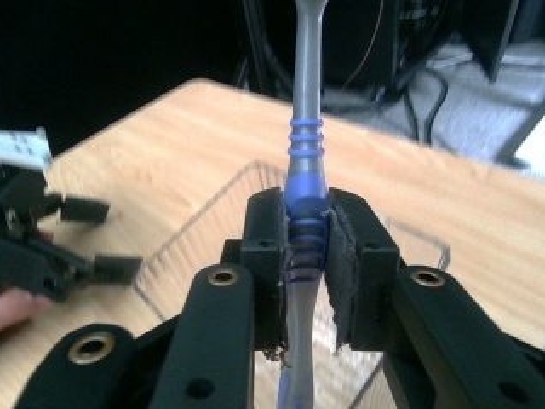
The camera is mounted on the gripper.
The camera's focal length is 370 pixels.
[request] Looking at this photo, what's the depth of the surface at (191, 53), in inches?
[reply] Estimated at 50.3 in.
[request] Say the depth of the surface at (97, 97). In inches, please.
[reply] About 42.4 in.
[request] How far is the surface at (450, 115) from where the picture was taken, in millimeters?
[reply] 1420 mm from the camera.
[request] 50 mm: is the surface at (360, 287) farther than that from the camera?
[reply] Yes.
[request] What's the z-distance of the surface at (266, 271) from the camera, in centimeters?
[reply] 7.7 cm, roughly.
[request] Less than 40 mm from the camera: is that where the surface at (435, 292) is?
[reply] No.
